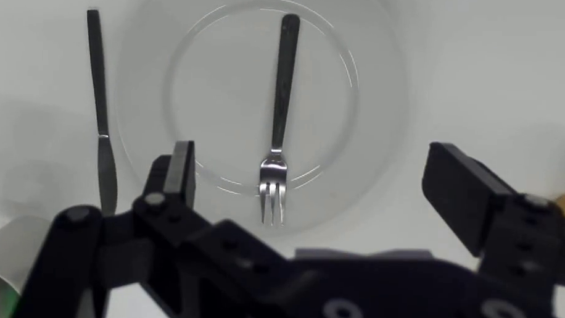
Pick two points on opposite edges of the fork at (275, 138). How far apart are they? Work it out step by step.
True size ≈ 18.0 cm
Opposite edges: (270, 211), (286, 15)
Size in the image = √((286 − 270)² + (211 − 15)²) = 197 px
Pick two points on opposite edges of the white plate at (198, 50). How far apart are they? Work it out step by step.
True size ≈ 26.0 cm
Opposite edges: (135, 15), (389, 159)
Size in the image = √((389 − 135)² + (159 − 15)²) = 292 px
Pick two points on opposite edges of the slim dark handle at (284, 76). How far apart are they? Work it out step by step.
True size ≈ 12.1 cm
Opposite edges: (276, 149), (291, 14)
Size in the image = √((291 − 276)² + (149 − 14)²) = 136 px
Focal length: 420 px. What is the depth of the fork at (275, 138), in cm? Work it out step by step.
Distance from the camera = focal length × true size ÷ size in the image = 420 × 18.0 ÷ 197 = 38.4 cm
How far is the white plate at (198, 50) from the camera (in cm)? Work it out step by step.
Distance from the camera = focal length × true size ÷ size in the image = 420 × 26.0 ÷ 292 = 37.4 cm
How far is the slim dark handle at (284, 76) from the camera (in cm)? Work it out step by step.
Distance from the camera = focal length × true size ÷ size in the image = 420 × 12.1 ÷ 136 = 37.4 cm
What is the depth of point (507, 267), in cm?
8.4
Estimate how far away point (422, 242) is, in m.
0.420
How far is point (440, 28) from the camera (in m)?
0.387
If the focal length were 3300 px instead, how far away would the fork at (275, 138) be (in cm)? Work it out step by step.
Distance from the camera = focal length × true size ÷ size in the image = 3300 × 18.0 ÷ 197 = 301.5 cm
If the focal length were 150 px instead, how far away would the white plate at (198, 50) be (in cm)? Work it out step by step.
Distance from the camera = focal length × true size ÷ size in the image = 150 × 26.0 ÷ 292 = 13.4 cm
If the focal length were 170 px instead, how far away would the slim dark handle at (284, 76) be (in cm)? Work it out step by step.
Distance from the camera = focal length × true size ÷ size in the image = 170 × 12.1 ÷ 136 = 15.1 cm
